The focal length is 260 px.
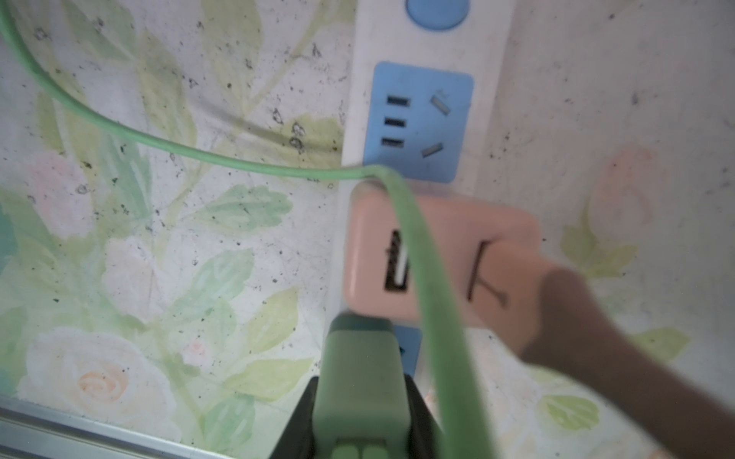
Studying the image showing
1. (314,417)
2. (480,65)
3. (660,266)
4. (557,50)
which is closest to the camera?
(314,417)

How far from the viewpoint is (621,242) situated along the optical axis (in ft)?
0.42

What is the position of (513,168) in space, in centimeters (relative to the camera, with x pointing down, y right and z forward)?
(-3.3, 7.2, 12.1)

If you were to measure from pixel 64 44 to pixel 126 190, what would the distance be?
6.0 cm

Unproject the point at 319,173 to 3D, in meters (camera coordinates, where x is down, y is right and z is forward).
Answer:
(-0.030, -0.019, 0.121)

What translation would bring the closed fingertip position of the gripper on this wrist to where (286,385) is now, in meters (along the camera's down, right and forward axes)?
(0.028, -0.042, 0.057)

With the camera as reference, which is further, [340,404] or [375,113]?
[375,113]

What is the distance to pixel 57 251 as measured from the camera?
13.3cm

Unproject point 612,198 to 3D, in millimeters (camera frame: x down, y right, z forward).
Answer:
(-20, 121, 124)

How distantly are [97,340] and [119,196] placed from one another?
8.2 centimetres

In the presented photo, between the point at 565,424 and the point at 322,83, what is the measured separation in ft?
0.73

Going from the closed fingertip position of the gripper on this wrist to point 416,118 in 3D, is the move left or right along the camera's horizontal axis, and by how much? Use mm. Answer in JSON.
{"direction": "right", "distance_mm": 21}

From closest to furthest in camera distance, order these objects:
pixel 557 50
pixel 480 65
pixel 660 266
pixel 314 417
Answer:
pixel 314 417 → pixel 480 65 → pixel 557 50 → pixel 660 266

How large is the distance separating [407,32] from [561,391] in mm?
189

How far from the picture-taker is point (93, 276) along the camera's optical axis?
5.37 inches

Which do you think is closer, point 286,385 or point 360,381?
point 360,381

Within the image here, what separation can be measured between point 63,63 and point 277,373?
0.558ft

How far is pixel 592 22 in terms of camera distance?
107mm

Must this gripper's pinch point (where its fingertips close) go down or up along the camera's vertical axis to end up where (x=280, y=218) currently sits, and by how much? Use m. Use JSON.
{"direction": "up", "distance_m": 0.061}

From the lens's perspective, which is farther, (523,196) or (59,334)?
(59,334)

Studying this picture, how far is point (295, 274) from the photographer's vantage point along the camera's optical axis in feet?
0.44

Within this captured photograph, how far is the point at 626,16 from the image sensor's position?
4.20 inches

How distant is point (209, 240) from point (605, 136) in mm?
194

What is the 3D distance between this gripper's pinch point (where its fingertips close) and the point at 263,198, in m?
0.09

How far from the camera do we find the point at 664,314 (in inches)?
5.41

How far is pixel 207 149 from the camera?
121mm

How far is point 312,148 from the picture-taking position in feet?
0.39
